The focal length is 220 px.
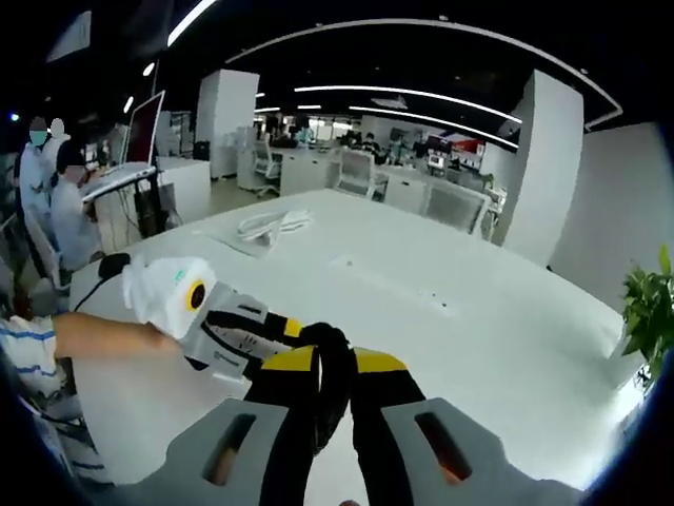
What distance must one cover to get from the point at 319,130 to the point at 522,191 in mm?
4438

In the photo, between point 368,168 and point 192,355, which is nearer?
point 192,355

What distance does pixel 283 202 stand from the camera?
0.87 meters

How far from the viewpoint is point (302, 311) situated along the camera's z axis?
0.36 meters

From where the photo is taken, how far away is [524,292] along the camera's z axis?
0.52 metres

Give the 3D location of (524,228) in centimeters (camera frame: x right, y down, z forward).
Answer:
(211.1, -27.3, 181.3)

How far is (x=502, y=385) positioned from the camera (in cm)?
24.0

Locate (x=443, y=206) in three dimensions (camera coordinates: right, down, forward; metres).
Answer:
(0.751, -0.323, 1.398)

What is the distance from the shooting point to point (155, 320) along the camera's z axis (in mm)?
136

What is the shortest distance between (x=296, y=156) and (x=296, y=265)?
2683 millimetres

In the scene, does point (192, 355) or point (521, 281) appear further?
point (521, 281)

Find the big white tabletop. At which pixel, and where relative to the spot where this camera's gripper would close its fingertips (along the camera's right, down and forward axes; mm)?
[442,316], offset (200, 71, 264)

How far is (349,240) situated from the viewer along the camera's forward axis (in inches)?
25.07

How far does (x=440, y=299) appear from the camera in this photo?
1.448 feet

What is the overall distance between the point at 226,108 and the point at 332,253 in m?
4.60

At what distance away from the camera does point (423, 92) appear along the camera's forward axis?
11.028ft

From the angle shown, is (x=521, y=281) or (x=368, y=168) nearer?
(x=521, y=281)

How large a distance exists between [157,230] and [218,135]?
3.88 metres
